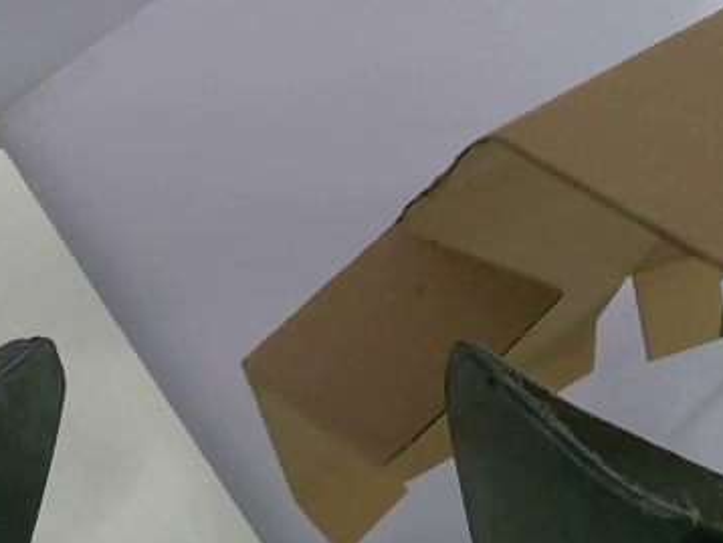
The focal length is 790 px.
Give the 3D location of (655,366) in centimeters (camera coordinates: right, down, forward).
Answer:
(30.2, 9.8, 85.4)

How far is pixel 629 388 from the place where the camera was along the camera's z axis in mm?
856

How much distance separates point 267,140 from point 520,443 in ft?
2.672

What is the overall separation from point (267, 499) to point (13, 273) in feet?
1.286

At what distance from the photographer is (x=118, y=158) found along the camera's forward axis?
89.7cm

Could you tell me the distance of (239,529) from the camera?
2.763 ft

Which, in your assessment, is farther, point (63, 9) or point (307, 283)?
point (307, 283)

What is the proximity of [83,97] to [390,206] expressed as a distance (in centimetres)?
37.9

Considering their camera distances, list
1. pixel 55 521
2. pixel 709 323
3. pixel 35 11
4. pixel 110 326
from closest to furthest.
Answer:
pixel 709 323 < pixel 55 521 < pixel 35 11 < pixel 110 326

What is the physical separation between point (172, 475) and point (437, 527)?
1.044 ft

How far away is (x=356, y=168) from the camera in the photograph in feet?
2.916

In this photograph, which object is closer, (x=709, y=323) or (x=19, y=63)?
(x=709, y=323)

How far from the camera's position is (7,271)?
69.8 centimetres

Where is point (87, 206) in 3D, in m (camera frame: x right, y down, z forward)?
(-0.321, -0.076, 0.900)

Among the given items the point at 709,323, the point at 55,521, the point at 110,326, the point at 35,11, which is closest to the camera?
the point at 709,323

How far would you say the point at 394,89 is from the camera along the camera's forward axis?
0.885 metres

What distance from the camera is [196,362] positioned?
90.1cm

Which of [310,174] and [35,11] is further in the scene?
[310,174]

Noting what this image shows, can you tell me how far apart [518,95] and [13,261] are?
555 millimetres

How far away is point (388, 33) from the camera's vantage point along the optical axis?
88.2 cm

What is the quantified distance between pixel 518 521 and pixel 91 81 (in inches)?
35.14

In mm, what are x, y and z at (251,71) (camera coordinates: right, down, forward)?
(-126, -227, 889)

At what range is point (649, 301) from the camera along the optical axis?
1.617ft
